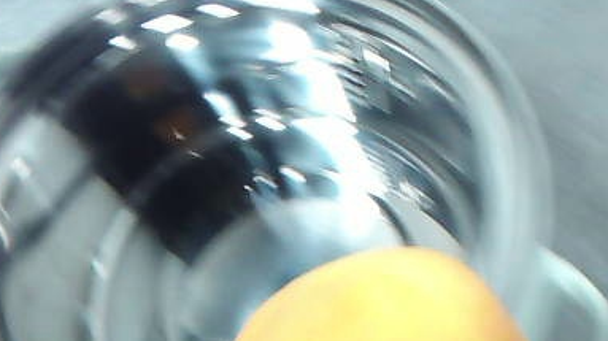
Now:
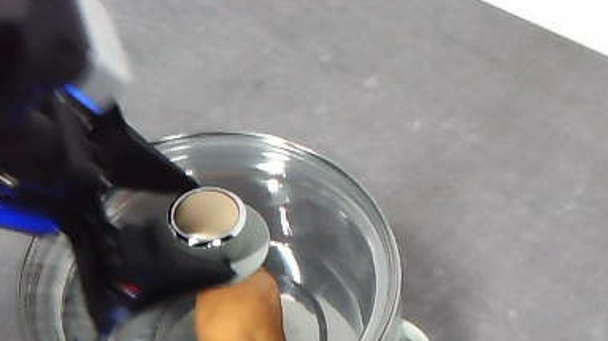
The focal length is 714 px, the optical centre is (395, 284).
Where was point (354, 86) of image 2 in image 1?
out of view
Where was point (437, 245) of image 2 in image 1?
[582, 98]
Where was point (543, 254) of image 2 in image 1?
out of view
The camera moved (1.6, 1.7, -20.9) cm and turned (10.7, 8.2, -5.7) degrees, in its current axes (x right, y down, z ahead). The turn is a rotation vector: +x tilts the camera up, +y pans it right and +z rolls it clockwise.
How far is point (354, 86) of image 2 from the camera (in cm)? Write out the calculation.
In image 1: out of view, so can't triangulate
Estimated depth ≈ 77.8 cm
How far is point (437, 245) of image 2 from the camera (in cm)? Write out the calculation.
In image 1: (582, 98)
Lens distortion: small
Corrected for the turn = (582, 98) rotated by (-10.7, -8.2, 5.7) degrees = (482, 252)
Parallax in x = 482 − 437 = 45 px
Pixels from centre = 482 − 395 = 87 px
Depth = (focal length × move right − pixels from centre × move ahead) / parallax = (714 × 1.6 − 87 × (-20.9)) / 45 = (1142.4 − (-1818.3)) / 45 = 2960.7 / 45 = 65.8 cm
